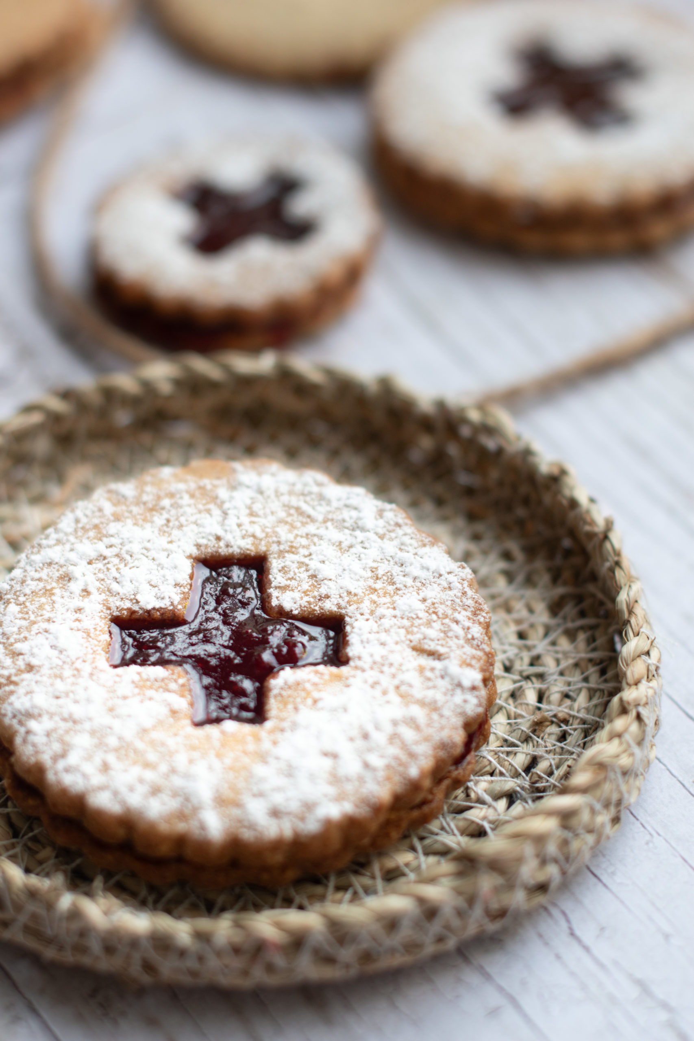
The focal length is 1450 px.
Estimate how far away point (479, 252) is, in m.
0.268
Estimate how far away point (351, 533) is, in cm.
19.7
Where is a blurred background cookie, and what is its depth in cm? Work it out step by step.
Location: (234, 245)
Edges: (95, 276), (376, 214)
Size in the image = sqrt((376 - 95)^2 + (276 - 214)^2) = 288 px
True size: about 5.0 cm
Distance from the camera = focal length * true size / size in the image = 1450 * 5.0 / 288 = 25.2 cm
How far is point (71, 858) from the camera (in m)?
0.180
